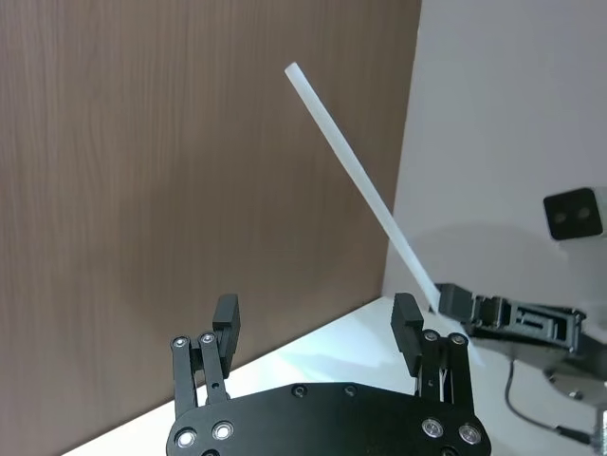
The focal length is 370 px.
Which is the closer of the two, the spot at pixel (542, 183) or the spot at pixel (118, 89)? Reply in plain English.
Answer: From the camera's viewpoint, the closer of the spot at pixel (542, 183) and the spot at pixel (118, 89) is the spot at pixel (118, 89).
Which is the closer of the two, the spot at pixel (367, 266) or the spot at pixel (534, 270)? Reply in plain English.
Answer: From the camera's viewpoint, the closer of the spot at pixel (367, 266) and the spot at pixel (534, 270) is the spot at pixel (534, 270).
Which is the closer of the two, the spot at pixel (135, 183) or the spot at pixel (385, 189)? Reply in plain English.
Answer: From the camera's viewpoint, the closer of the spot at pixel (135, 183) and the spot at pixel (385, 189) is the spot at pixel (135, 183).
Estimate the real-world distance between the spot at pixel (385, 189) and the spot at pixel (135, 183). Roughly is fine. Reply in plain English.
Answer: The spot at pixel (385, 189) and the spot at pixel (135, 183) are 585 millimetres apart.
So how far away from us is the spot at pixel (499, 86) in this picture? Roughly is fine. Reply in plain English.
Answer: The distance between the lens and the spot at pixel (499, 86) is 711 millimetres.
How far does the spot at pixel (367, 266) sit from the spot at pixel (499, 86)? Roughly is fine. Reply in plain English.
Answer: Measured point to point, the spot at pixel (499, 86) and the spot at pixel (367, 266) are 454 millimetres apart.
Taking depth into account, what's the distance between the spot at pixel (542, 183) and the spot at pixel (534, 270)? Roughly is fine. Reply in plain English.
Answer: Between the spot at pixel (542, 183) and the spot at pixel (534, 270), the distance is 166 millimetres.
